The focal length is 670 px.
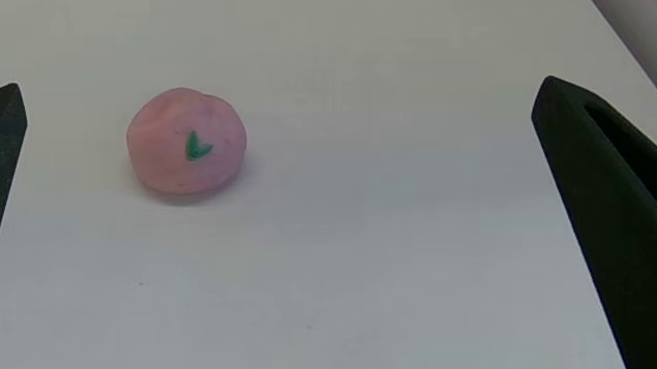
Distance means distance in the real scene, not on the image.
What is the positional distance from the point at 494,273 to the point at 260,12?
25.8 centimetres

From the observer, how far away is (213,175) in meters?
0.33

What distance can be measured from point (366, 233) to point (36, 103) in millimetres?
216

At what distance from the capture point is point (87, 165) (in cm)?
35.5

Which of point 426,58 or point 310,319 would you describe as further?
point 426,58

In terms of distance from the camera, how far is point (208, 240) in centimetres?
32.6

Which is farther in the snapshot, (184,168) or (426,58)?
(426,58)

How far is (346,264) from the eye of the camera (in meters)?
0.32

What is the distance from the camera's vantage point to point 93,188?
34.3 cm

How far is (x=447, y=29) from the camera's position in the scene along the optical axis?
0.48 metres

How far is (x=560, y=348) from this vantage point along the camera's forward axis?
0.30 meters

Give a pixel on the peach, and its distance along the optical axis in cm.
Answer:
(184,140), 31.8 cm

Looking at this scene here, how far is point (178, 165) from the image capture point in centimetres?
31.9

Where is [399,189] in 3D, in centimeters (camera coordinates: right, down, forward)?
(3.6, 0.2, 36.4)

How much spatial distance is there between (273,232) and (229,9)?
0.22m

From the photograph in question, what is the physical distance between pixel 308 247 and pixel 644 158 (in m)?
0.23

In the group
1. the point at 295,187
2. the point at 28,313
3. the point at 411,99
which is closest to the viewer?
the point at 28,313

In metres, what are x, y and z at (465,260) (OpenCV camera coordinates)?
(0.062, 0.035, 0.333)
